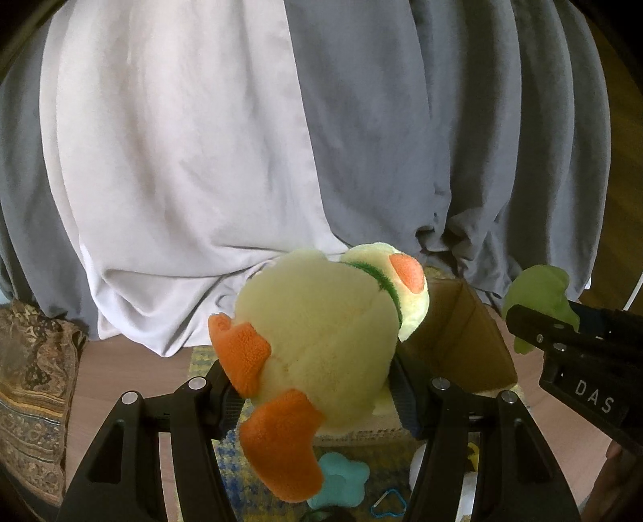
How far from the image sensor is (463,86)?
28.9 centimetres

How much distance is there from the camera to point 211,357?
0.366 meters

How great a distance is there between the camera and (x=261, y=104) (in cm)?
27.4

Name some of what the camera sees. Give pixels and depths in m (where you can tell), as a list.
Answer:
- yellow plush duck (317, 328): 0.080 m
- blue carabiner (390, 505)
- teal star toy (341, 482): 0.197 m
- open cardboard box (462, 333): 0.268 m

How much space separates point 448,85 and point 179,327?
0.621m

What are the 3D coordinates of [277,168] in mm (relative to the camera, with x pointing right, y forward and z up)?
(-59, 333, 150)

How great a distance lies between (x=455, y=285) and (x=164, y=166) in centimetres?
40.7

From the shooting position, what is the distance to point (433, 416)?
0.205ft

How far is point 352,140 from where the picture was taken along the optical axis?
314 mm

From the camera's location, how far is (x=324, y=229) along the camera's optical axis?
0.455 m

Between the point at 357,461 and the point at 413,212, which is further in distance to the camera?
the point at 413,212

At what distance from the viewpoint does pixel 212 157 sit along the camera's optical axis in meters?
0.268

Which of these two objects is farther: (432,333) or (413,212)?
(413,212)

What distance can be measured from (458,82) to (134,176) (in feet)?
1.719

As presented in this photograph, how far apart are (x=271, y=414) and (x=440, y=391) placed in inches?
2.15

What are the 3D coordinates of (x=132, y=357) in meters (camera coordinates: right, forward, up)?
(-0.357, 0.355, -0.164)

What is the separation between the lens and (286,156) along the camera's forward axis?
0.353 metres

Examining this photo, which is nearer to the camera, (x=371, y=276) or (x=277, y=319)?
(x=277, y=319)
